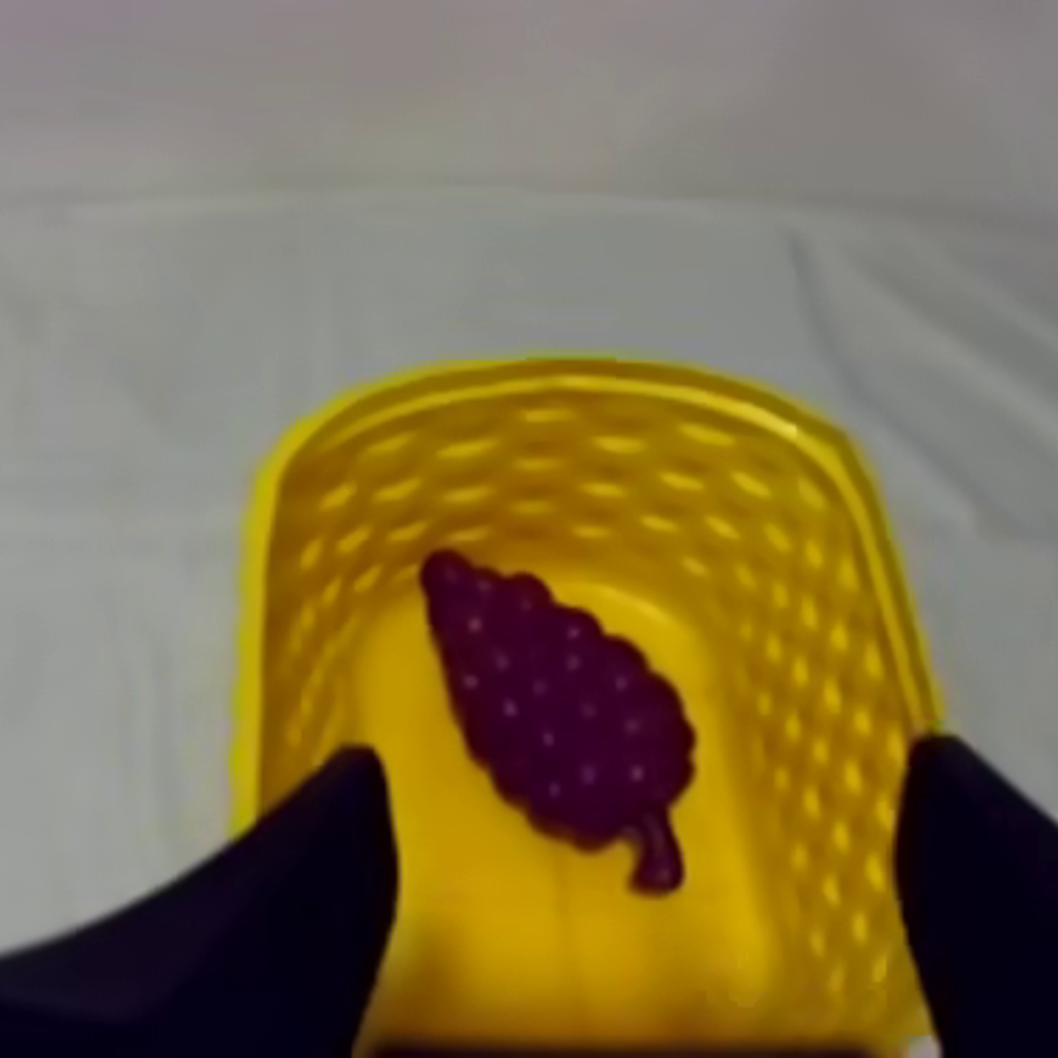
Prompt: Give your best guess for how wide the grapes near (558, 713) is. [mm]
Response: ~63 mm.

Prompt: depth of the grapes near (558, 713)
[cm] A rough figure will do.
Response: ~33 cm.

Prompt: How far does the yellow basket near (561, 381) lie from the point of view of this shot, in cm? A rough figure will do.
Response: ~33 cm.

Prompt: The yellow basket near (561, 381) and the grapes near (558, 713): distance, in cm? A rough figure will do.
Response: ~10 cm.

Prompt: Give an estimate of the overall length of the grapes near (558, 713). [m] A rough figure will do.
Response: ~0.12 m.

